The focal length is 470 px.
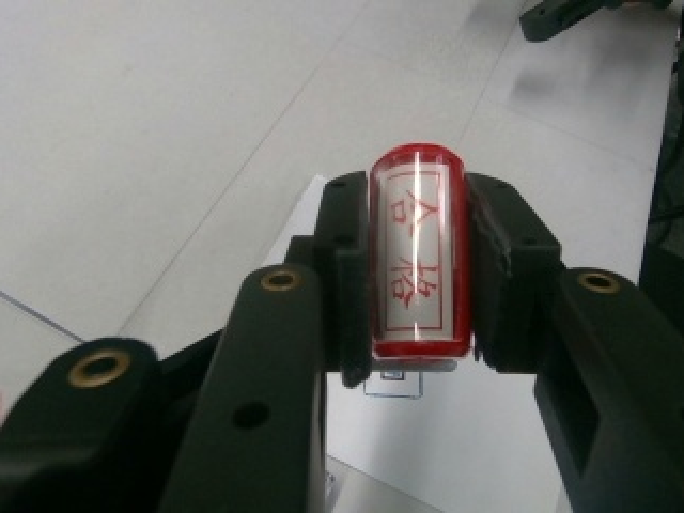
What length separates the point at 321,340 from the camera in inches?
2.73

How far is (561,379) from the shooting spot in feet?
0.249

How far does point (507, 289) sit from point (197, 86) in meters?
0.227

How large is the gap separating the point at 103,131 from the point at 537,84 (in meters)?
0.244

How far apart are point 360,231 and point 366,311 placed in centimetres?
1.5

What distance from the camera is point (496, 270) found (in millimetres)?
84

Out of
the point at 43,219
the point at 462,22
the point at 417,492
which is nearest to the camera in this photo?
the point at 417,492

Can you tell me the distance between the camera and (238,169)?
0.233 meters

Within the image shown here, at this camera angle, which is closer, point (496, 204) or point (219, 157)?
point (496, 204)

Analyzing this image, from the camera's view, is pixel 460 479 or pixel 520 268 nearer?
pixel 520 268

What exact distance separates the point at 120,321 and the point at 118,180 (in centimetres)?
7.1

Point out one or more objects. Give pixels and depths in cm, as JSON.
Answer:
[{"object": "red stamp", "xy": [420, 257], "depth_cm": 9.9}]

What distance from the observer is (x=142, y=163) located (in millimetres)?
232

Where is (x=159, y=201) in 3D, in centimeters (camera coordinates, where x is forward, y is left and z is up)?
(22.3, 8.4, 2.5)

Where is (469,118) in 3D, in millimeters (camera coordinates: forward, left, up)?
(258, -73, 78)

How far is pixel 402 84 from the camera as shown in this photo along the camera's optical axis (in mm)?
267

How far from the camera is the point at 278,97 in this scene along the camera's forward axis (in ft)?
0.840

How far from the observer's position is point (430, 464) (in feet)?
0.573
